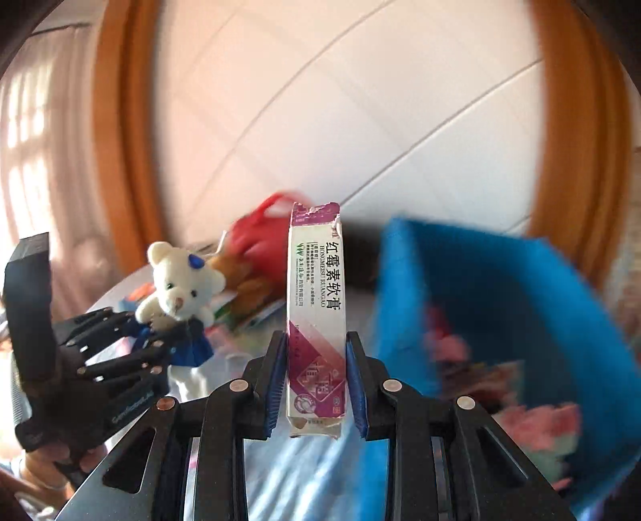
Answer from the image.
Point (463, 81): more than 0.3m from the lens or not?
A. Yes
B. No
A. Yes

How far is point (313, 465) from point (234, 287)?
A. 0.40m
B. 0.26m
A. 0.40m

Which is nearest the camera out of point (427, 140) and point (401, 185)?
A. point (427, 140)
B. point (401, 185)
A. point (427, 140)

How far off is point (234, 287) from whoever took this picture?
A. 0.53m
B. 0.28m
A. 0.53m

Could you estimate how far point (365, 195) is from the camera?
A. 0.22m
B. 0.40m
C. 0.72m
C. 0.72m

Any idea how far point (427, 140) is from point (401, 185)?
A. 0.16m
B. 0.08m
A. 0.16m

